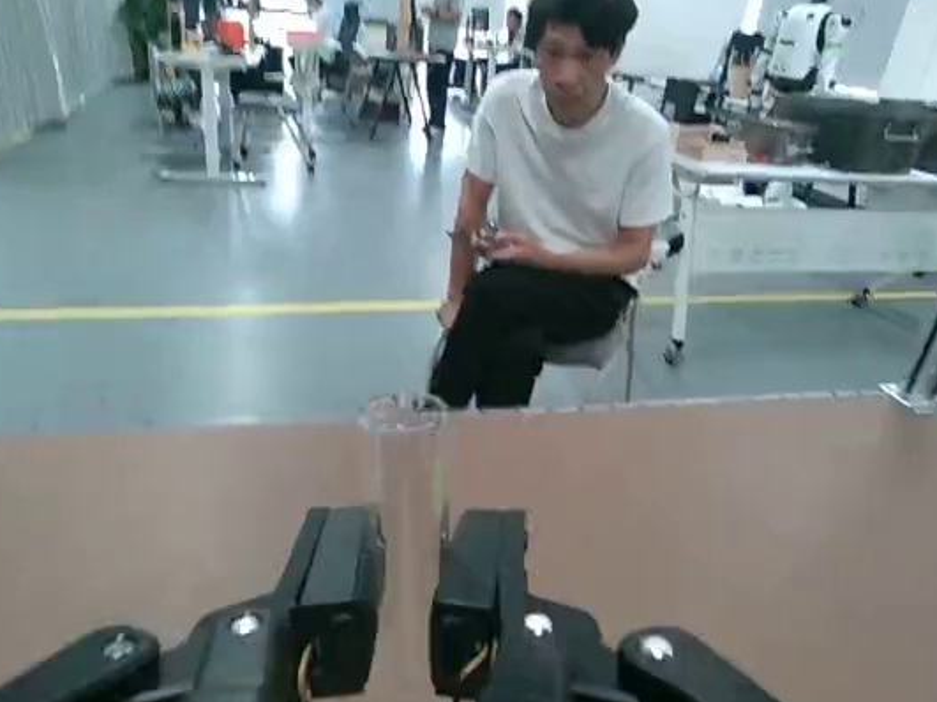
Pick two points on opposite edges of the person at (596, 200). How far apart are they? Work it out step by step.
True size ≈ 46.2 cm
Edges: (465, 176), (670, 214)
Size in pixels = √((670 − 465)² + (214 − 176)²) = 208 px
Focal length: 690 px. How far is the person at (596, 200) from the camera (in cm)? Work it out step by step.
Depth = focal length × true size / size in pixels = 690 × 46.2 / 208 = 153.3 cm
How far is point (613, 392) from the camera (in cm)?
227.2
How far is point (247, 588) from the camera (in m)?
0.508
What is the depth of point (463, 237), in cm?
157.5
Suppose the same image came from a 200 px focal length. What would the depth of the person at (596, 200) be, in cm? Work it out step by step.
Depth = focal length × true size / size in pixels = 200 × 46.2 / 208 = 44.4 cm
